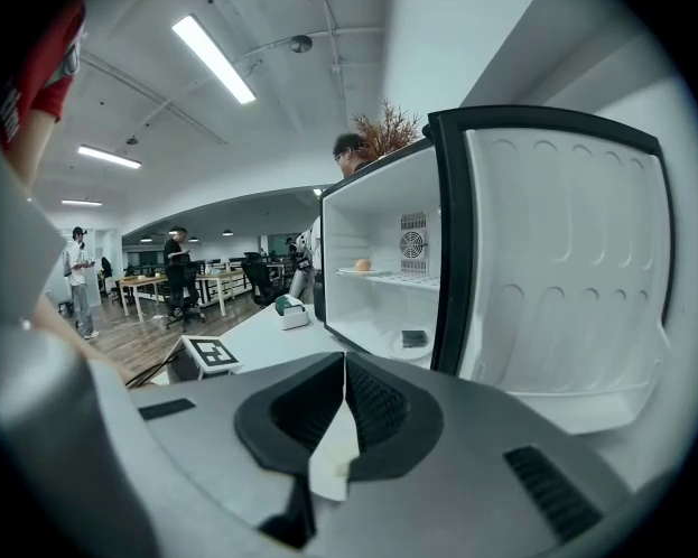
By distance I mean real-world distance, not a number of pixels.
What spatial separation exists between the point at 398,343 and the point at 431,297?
171mm

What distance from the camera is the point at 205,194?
2.520 m

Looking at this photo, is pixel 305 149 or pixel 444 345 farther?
pixel 305 149

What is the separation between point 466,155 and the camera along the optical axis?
0.152 meters

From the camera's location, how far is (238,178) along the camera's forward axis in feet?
8.060

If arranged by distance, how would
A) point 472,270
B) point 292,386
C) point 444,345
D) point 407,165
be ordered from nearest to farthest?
point 292,386
point 472,270
point 444,345
point 407,165

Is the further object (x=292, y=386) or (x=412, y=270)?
(x=412, y=270)

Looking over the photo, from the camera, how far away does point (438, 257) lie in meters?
0.441

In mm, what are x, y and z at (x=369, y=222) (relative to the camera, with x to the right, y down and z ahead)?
(76, -213, 615)

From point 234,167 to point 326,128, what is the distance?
1812 mm

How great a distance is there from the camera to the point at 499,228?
0.151m

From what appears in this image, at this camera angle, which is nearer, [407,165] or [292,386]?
[292,386]

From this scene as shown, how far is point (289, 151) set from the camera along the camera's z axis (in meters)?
2.355

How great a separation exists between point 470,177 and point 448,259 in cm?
10.4

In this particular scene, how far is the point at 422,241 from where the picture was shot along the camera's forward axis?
46.5 centimetres

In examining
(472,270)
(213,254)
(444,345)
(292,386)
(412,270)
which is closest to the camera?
(292,386)

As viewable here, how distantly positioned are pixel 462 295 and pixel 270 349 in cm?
54.7

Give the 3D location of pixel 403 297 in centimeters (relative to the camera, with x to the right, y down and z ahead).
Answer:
(18.4, 6.3, 55.4)

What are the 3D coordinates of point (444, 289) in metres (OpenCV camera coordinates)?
(0.123, 0.014, 0.202)

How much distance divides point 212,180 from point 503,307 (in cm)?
413.7

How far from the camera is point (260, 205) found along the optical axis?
156.42 inches

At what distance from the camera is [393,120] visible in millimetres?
369

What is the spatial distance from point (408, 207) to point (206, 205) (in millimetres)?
3865
